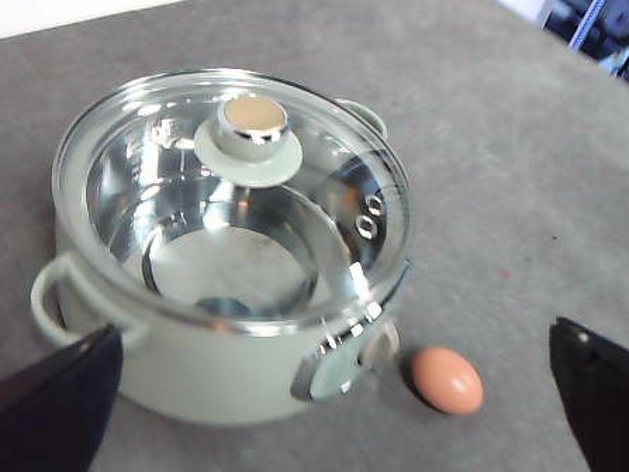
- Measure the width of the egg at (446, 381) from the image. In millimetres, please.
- approx. 59 millimetres
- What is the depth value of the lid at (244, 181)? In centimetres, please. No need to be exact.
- approx. 40 centimetres
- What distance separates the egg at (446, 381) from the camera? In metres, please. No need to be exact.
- approx. 0.49 metres
